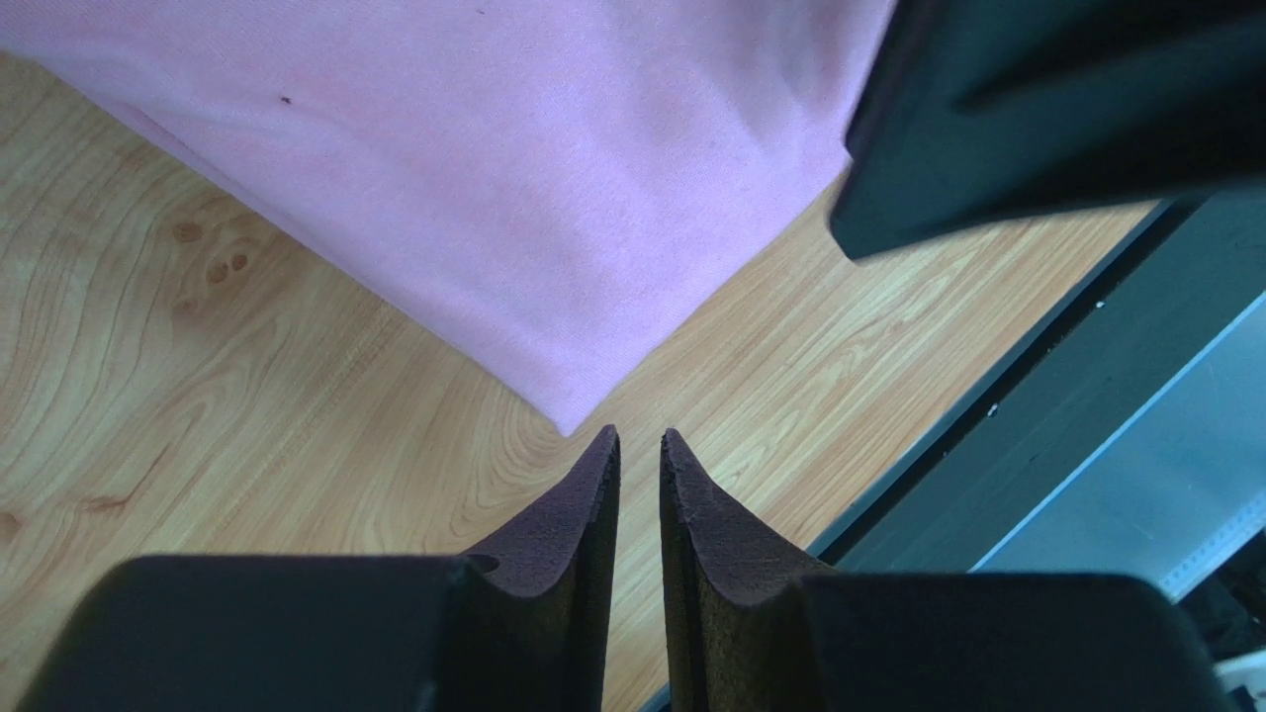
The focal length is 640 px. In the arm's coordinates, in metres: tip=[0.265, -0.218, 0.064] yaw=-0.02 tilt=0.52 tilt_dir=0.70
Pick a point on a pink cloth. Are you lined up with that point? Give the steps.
Pink cloth: pixel (538, 159)
Where the gripper would land: (584, 362)
Error right in the picture ≈ -0.009 m
Error up in the picture ≈ 0.058 m
Picture right, in the arm's axes = (cos(yaw), sin(yaw)) = (cos(-0.02), sin(-0.02)) = (1.000, -0.020)
Picture up, in the arm's axes = (-sin(yaw), cos(yaw)) = (0.020, 1.000)
Move = error right * picture right + error up * picture up = -0.009 * (1.000, -0.020) + 0.058 * (0.020, 1.000) = (-0.008, 0.058) m
Target = tip + move = (0.265, -0.218) + (-0.008, 0.058) = (0.257, -0.160) m
Distance to move = sqrt((-0.008)^2 + 0.058^2) = 0.059 m
Lined up (within 0.02 m)? 0.059 >= 0.02, so no
